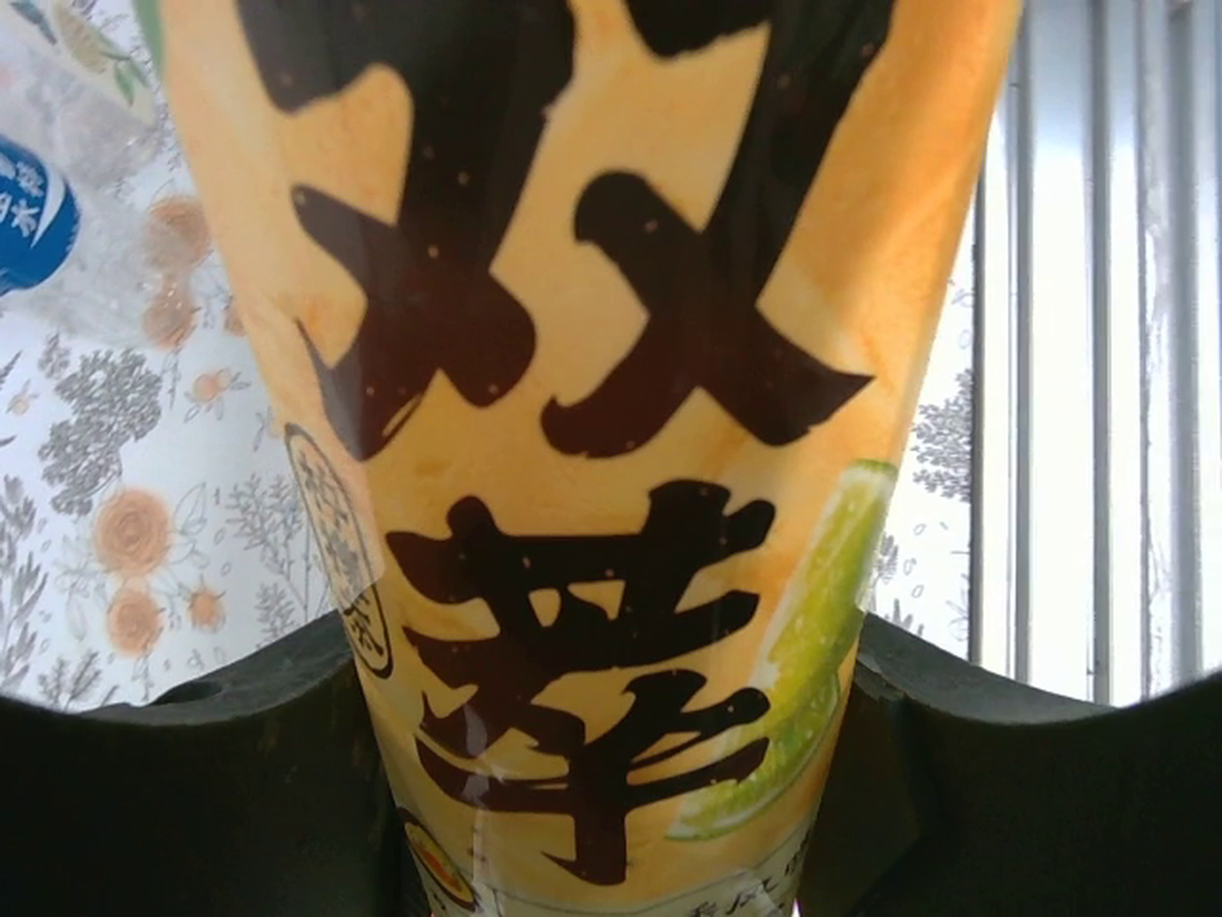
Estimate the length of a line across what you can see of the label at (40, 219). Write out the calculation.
Physical size ≈ 4.6 cm
Edges: (40, 159), (40, 283)
Size in pixels = 283 − 159 = 124 px
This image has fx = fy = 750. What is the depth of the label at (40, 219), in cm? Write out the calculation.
Distance = focal length × physical size ÷ size in pixels = 750 × 4.6 ÷ 124 = 27.8 cm
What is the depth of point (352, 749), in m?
0.080
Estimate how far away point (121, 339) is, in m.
0.366
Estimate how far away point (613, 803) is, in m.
0.072
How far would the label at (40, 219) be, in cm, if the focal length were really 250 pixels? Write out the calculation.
Distance = focal length × physical size ÷ size in pixels = 250 × 4.6 ÷ 124 = 9.3 cm
